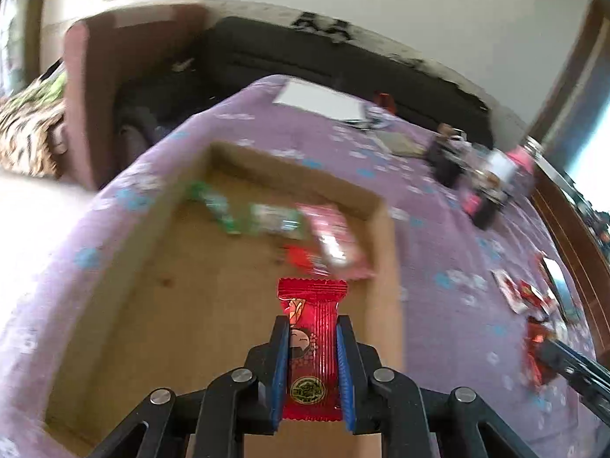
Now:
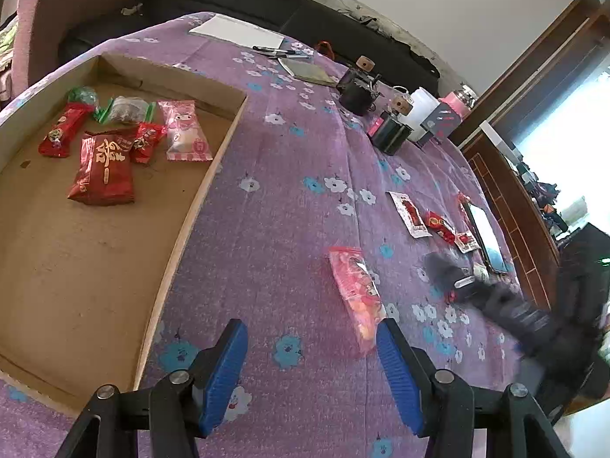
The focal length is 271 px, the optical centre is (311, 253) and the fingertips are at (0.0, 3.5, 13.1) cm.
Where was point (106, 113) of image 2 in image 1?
[246, 222]
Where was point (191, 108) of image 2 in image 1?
[341, 218]
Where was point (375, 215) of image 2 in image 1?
[487, 298]
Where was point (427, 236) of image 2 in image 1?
[524, 308]
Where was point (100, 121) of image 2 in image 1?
[241, 229]
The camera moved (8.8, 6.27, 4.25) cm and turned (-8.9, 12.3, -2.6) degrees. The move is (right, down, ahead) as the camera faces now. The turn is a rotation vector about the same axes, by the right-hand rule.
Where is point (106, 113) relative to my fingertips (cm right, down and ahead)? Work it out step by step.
Match in image 1: (246, 222)
Lens distortion: too large to triangulate
Depth ≈ 16.8 cm
Right of the camera ≈ -18.8 cm
Down from the camera ≈ -12.8 cm
From the fingertips = (right, down, depth) - fingertips = (-18.8, -12.8, 16.8) - (0.0, 3.5, 13.1) = (-18.8, -16.3, 3.7) cm
Between the fingers? no
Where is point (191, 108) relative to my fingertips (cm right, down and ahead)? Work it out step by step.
Match in image 1: (341, 218)
Lens distortion: too large to triangulate
Depth ≈ 21.8 cm
Right of the camera ≈ -11.8 cm
Down from the camera ≈ -14.2 cm
From the fingertips = (right, down, depth) - fingertips = (-11.8, -14.2, 21.8) - (0.0, 3.5, 13.1) = (-11.8, -17.7, 8.7) cm
Between the fingers? no
